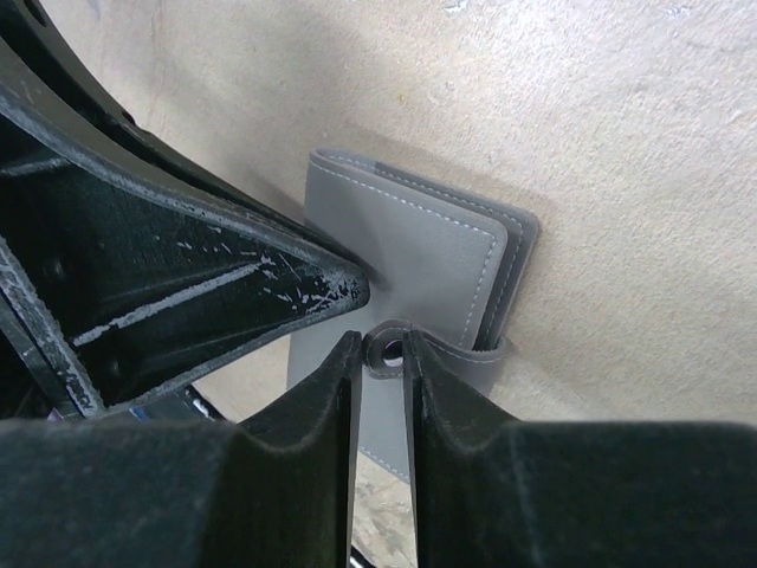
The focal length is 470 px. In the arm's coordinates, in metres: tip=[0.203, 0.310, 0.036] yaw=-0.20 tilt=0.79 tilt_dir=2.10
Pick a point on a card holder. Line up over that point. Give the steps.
Card holder: pixel (442, 251)
Where the gripper would land: (384, 338)
Error right in the image ≈ 0.018 m
Error up in the image ≈ 0.030 m
Image right, in the arm's axes = (cos(yaw), sin(yaw)) = (cos(-0.20), sin(-0.20)) = (0.980, -0.199)
Image up, in the arm's axes = (-sin(yaw), cos(yaw)) = (0.199, 0.980)
Move = error right × image right + error up × image up = 0.018 × (0.980, -0.199) + 0.030 × (0.199, 0.980) = (0.024, 0.026) m
New position = tip + move = (0.203, 0.310) + (0.024, 0.026) = (0.227, 0.336) m
Distance to move = √(0.024² + 0.026²) = 0.035 m
Lined up before the move (within 0.02 m)? 0.035 ≥ 0.02, so no
